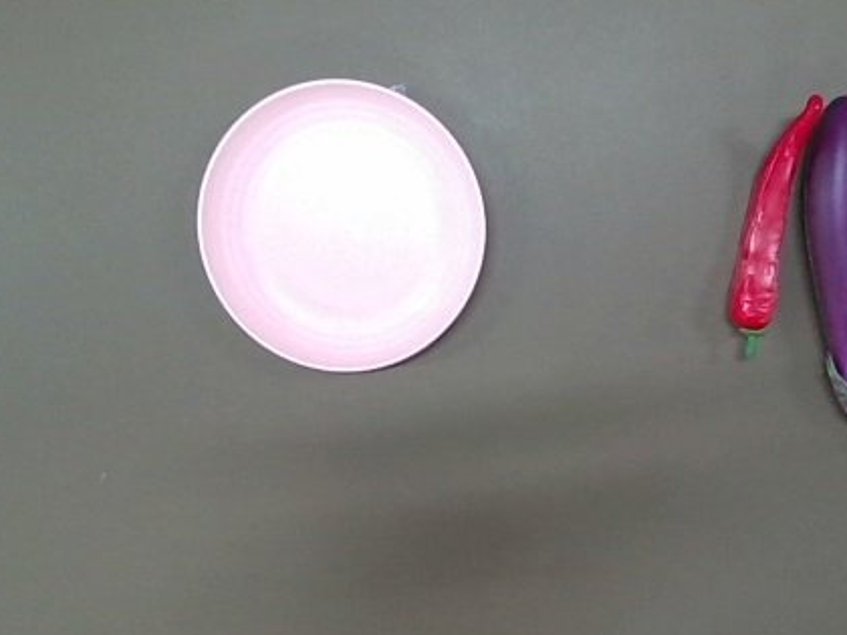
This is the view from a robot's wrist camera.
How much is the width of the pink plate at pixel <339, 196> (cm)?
19.5
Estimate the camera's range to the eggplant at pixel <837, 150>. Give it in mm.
516
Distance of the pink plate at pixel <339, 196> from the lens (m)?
0.545
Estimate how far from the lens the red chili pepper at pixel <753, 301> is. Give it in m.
0.543
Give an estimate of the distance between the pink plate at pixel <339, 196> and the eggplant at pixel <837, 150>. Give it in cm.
33.8
